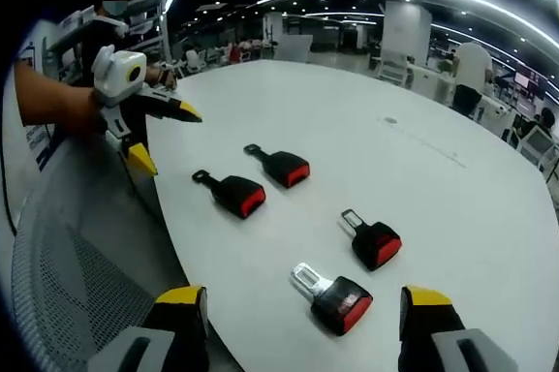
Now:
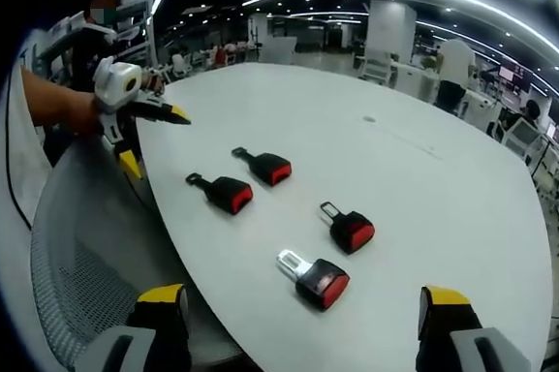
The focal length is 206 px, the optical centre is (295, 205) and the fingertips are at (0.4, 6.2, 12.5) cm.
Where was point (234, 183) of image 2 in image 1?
[246, 183]
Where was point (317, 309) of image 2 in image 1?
[334, 333]
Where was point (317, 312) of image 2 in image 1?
[334, 336]
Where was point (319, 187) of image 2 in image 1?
[338, 191]
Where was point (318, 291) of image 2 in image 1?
[338, 315]
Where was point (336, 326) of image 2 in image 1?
[355, 351]
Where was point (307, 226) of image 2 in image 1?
[326, 235]
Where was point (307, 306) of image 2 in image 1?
[323, 330]
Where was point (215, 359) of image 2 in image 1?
out of view
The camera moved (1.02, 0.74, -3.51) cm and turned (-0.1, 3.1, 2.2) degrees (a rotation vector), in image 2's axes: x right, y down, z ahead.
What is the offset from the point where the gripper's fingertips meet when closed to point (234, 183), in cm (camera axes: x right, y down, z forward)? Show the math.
Same point in image 1: (246, 183)
Lens distortion: small
Corrected for the turn = (246, 183) rotated by (0.1, -3.1, -2.2) degrees = (233, 184)
Parallax in x = 233 - 234 = -1 px, too small to triangulate
Depth ~ 31.8 cm
Right of the camera ~ -9.6 cm
Down from the camera ~ -3.4 cm
From the fingertips = (right, down, depth) - fingertips = (-9.6, -3.4, 31.8) - (0.4, 6.2, 12.5) = (-10.0, -9.6, 19.3) cm
If I closed now, would that point be between the fingertips? no
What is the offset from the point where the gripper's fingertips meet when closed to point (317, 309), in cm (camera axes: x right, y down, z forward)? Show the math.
Same point in image 1: (334, 333)
Lens distortion: too large to triangulate
Depth ~ 21.8 cm
Right of the camera ~ 2.6 cm
Down from the camera ~ 12.2 cm
From the fingertips = (right, down, depth) - fingertips = (2.6, 12.2, 21.8) - (0.4, 6.2, 12.5) = (2.2, 6.0, 9.3) cm
If I closed now, would that point be between the fingertips? no
